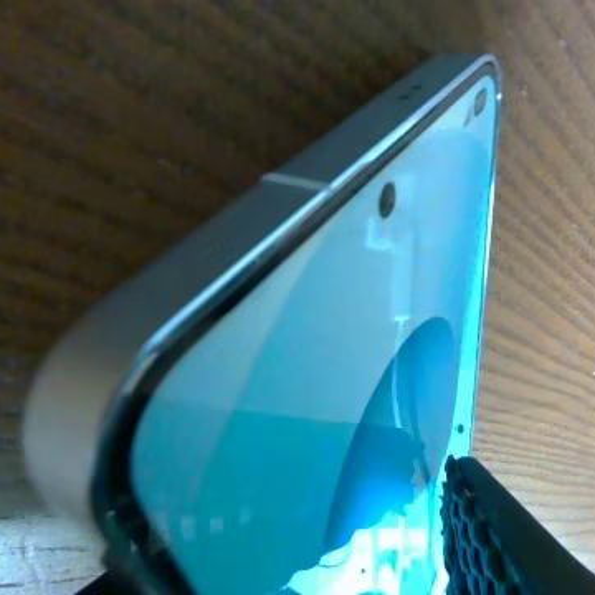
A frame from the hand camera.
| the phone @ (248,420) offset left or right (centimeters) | left 1.1 |
